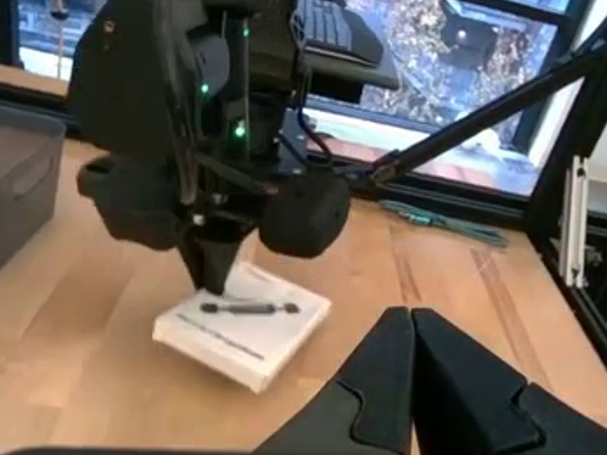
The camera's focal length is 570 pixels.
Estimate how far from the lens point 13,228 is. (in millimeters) 440 millimeters.
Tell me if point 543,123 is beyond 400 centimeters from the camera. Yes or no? no
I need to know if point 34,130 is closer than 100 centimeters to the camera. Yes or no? yes
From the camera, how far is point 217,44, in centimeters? It's about 29.6 centimeters away.
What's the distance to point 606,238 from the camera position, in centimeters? Estimated at 70.0 centimeters.
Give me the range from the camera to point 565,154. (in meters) 0.645 meters.
